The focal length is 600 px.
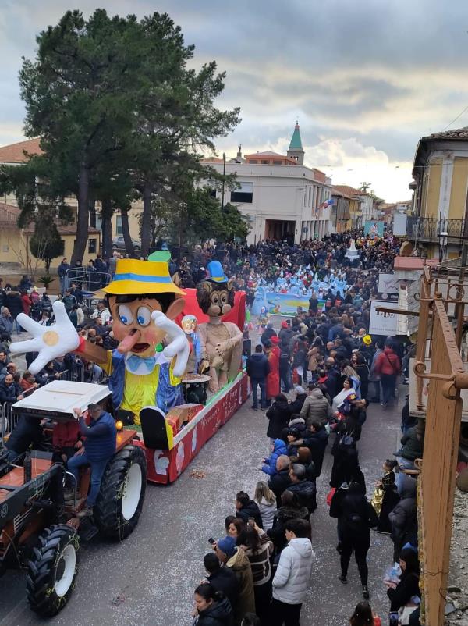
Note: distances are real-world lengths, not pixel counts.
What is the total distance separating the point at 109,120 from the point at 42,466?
59.7 feet

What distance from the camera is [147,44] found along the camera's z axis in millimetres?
24531

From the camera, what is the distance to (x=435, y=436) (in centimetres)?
326

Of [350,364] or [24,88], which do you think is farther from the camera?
[24,88]

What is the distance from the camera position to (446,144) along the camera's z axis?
74.9ft

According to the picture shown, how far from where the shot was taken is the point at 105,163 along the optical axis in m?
24.3

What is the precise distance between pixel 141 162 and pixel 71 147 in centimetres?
284

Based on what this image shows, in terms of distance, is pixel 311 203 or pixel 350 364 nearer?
pixel 350 364

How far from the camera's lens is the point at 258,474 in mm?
9117

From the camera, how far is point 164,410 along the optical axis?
9.16 metres

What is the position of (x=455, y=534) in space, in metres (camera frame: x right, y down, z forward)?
(1.32, 1.31, 3.54)

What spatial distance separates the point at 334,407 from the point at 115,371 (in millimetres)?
3705

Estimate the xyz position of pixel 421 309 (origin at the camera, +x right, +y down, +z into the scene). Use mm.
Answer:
(1594, -30, 5078)

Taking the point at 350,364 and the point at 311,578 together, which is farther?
the point at 350,364

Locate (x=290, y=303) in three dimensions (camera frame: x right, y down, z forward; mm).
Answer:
(1978, -341, 20906)

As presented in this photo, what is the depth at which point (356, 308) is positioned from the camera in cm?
1745

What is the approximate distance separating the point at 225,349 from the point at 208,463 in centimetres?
233

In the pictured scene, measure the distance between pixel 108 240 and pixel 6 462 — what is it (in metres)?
24.4

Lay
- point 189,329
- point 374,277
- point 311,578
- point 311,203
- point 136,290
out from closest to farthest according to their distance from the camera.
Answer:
point 311,578
point 136,290
point 189,329
point 374,277
point 311,203

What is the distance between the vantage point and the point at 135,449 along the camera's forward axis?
7188mm

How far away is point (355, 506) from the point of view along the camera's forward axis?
6.14 m

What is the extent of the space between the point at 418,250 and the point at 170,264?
9861 mm

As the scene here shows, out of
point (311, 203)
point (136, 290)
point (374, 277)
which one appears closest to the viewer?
point (136, 290)
